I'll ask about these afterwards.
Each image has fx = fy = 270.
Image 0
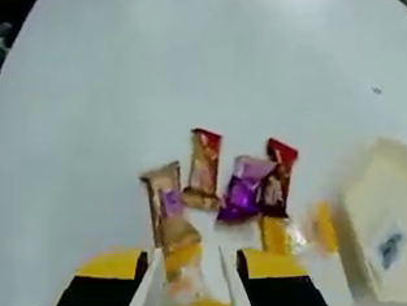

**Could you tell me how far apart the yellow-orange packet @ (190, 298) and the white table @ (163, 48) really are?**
12.7 inches.

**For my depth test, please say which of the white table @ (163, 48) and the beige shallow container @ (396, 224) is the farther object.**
The white table.

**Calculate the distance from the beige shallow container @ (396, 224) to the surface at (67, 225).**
13.8 inches.

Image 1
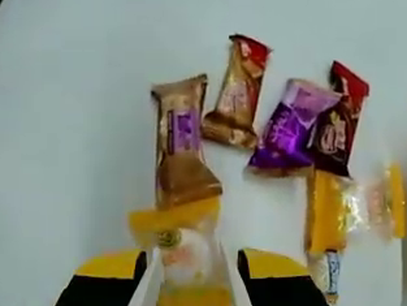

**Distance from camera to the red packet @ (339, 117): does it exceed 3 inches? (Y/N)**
Y.

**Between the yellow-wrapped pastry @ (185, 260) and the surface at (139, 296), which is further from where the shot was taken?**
The yellow-wrapped pastry @ (185, 260).

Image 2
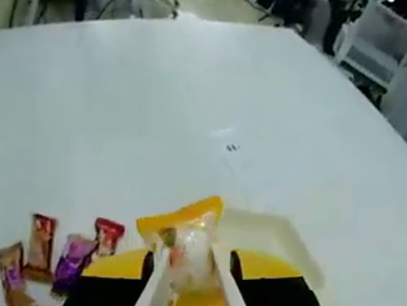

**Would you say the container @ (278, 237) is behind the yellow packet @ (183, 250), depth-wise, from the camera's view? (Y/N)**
Y.

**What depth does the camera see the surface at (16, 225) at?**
11.0 inches.

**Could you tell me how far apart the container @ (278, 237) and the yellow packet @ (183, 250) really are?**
10.7 inches.

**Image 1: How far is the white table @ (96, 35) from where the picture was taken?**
8.2 inches.

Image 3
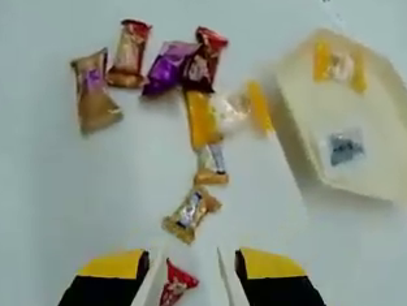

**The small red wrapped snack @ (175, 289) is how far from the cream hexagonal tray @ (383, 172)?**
9.1 inches.

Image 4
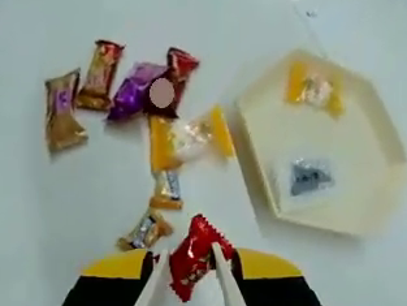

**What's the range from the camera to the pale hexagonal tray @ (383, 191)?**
10.3 inches.

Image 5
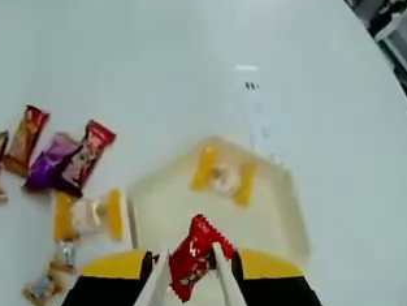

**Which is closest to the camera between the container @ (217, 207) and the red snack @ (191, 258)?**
The red snack.

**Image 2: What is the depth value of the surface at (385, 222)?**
17.9 inches.

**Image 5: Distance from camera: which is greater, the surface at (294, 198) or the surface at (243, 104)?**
The surface at (243, 104).

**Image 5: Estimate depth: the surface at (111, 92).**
13.3 inches.

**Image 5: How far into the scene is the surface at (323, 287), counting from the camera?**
12.8 inches.

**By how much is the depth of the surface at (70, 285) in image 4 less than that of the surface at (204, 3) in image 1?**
1.2 inches.

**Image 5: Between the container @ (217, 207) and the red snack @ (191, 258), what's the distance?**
7.0 inches.

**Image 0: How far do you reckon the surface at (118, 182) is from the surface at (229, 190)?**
4.2 inches.

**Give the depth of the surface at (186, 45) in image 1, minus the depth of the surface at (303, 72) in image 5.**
-11.6 inches.

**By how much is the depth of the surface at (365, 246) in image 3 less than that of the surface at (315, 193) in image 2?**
9.1 inches.

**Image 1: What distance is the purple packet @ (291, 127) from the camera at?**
6.4 inches.

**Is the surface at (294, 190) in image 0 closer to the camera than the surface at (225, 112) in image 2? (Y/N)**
Y.

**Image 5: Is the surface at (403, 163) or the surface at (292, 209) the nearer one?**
The surface at (292, 209).

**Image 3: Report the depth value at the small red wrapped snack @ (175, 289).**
7.1 inches.

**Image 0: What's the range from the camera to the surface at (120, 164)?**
10.6 inches.

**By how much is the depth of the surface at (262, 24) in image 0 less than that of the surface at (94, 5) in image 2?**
68.3 inches.

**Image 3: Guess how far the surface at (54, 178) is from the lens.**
8.0 inches.

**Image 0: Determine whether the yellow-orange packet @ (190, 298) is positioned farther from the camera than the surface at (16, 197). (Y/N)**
N.

